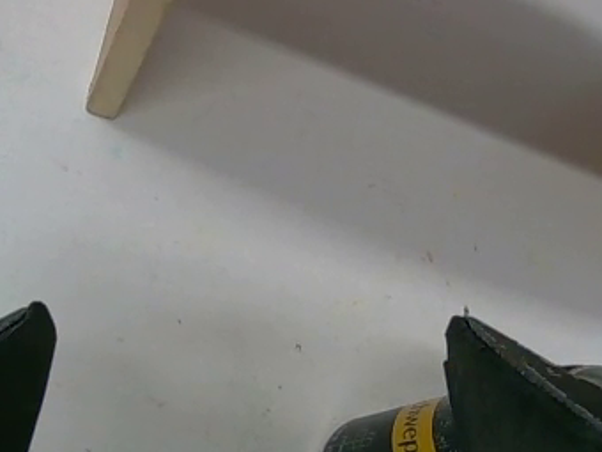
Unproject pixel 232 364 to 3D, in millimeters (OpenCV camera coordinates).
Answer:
(-32, 64, 320)

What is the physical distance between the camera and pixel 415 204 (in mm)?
409

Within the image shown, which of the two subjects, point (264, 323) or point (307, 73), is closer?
point (264, 323)

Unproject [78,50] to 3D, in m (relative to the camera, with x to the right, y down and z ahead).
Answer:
(-0.111, -0.087, 0.342)

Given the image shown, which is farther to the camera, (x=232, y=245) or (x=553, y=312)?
(x=553, y=312)

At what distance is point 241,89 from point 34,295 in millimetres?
160

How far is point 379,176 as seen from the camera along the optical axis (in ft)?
1.326

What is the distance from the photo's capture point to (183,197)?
0.340 meters

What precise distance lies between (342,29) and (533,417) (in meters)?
0.367

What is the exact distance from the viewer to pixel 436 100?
451 mm

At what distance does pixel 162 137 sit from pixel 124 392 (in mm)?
128

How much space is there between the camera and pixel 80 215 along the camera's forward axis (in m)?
0.311

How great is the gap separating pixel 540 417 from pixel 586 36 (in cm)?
53.2

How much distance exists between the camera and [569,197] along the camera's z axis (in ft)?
1.567

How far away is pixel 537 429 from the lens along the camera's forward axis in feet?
0.326

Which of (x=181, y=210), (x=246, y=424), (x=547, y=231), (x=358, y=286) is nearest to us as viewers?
(x=246, y=424)

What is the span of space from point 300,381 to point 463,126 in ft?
0.695

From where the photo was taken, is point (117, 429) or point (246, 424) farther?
point (246, 424)

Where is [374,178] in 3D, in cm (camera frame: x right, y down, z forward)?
(4.2, -2.7, 40.2)

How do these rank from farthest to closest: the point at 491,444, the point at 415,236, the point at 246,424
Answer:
the point at 415,236
the point at 246,424
the point at 491,444

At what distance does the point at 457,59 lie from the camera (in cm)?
47.5

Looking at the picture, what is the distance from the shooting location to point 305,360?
0.338 meters

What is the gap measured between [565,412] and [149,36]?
23.7 cm
